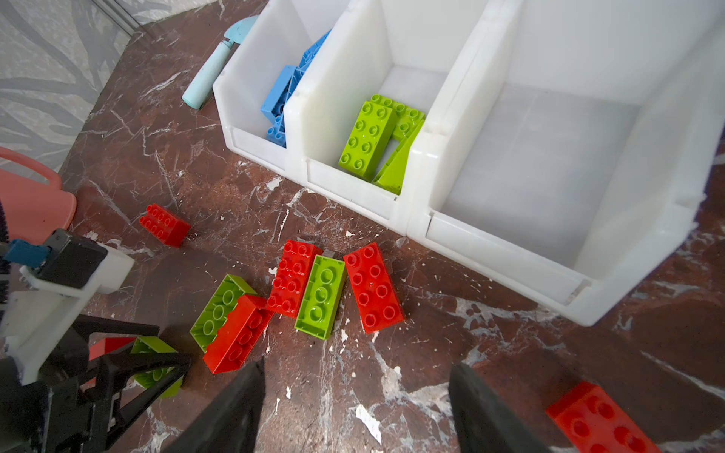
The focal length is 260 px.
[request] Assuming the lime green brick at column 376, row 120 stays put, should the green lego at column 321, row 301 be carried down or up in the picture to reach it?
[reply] Up
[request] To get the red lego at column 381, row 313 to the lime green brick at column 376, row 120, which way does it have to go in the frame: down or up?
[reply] Up
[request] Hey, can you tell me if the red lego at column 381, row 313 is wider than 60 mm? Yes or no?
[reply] No
